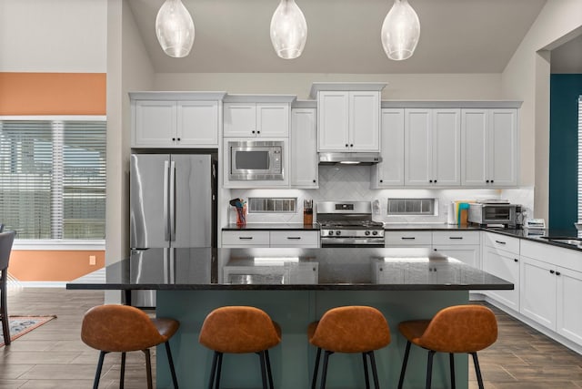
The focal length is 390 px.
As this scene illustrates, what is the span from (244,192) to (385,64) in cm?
248

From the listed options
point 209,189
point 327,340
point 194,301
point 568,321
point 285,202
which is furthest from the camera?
point 285,202

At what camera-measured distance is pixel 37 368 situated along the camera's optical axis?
2.91 metres

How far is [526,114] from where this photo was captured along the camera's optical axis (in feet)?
15.1

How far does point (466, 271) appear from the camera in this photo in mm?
2162

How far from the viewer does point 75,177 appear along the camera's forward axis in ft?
17.9

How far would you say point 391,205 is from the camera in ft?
16.9

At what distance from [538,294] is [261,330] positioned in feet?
9.61

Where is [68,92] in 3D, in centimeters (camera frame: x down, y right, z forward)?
(-141, -309, 535)

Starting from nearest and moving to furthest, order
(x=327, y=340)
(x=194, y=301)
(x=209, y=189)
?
(x=327, y=340), (x=194, y=301), (x=209, y=189)

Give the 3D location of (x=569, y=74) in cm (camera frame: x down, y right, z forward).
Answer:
(-149, 347, 480)

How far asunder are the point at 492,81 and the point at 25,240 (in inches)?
266

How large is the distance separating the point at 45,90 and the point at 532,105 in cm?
629

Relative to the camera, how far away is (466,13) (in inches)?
175

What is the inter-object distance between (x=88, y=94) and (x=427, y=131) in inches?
180

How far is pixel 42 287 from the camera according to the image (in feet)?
17.4

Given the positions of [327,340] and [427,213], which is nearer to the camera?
[327,340]

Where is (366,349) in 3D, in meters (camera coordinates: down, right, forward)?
(0.74, 0.36, 1.84)

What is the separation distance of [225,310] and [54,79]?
16.7 feet

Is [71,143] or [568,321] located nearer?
[568,321]

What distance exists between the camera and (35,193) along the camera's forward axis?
214 inches

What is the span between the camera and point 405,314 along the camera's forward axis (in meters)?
2.28

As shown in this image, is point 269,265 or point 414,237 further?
point 414,237
